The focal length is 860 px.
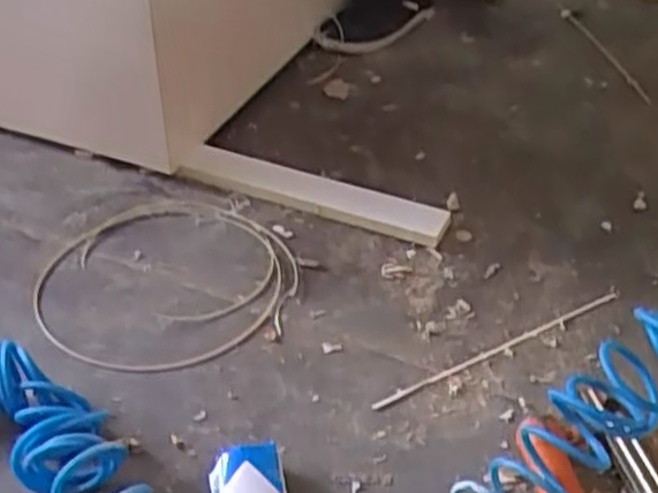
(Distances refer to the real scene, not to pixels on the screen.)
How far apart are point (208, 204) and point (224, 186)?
0.037 meters

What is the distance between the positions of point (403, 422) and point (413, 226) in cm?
28.9

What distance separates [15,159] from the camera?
1.246 meters

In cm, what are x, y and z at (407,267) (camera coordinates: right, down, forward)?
(9.5, 2.6, 104.9)

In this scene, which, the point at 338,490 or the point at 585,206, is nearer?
the point at 338,490

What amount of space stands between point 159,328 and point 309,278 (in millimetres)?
191

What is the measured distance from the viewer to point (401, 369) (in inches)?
37.16

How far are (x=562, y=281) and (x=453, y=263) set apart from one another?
14.2cm

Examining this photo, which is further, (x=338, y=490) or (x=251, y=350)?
(x=251, y=350)

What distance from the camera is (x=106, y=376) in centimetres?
93.0

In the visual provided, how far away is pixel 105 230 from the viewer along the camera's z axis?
1.107m

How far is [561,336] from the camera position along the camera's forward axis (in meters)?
0.985

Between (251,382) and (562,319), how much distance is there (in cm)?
36.4

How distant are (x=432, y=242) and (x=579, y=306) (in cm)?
19.4

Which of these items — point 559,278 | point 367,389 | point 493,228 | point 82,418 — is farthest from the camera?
point 493,228

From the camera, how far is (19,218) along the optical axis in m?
1.136

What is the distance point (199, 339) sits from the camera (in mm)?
977

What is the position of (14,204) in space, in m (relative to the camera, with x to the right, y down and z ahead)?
(-0.414, -0.055, 1.157)

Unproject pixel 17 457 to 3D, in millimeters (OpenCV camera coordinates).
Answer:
(-284, 194, 804)

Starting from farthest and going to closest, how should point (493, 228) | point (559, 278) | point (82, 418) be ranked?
point (493, 228) → point (559, 278) → point (82, 418)

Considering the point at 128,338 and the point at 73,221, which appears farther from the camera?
the point at 73,221

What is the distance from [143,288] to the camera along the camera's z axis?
3.407ft

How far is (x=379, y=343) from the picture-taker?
38.21 inches
